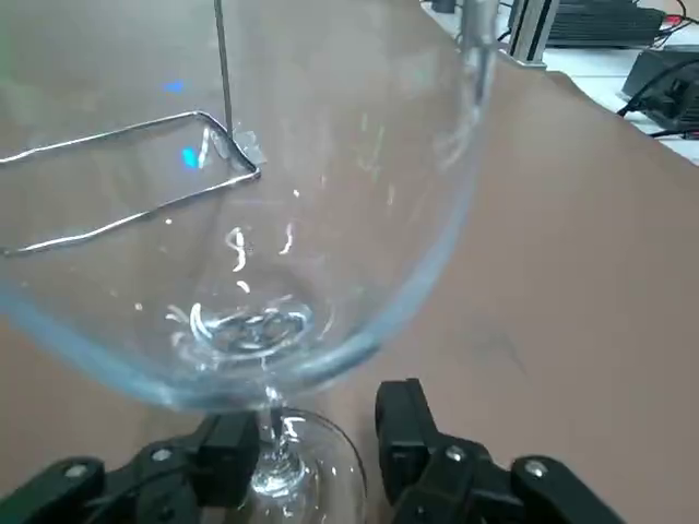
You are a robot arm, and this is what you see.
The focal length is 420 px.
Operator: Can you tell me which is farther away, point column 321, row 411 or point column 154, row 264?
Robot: Point column 154, row 264.
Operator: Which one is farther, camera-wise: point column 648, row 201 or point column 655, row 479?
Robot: Point column 648, row 201.
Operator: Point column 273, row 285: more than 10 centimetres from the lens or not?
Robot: Yes.
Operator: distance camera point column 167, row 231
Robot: Approx. 26.7 centimetres.
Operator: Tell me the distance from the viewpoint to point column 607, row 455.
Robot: Approx. 18.0 centimetres.
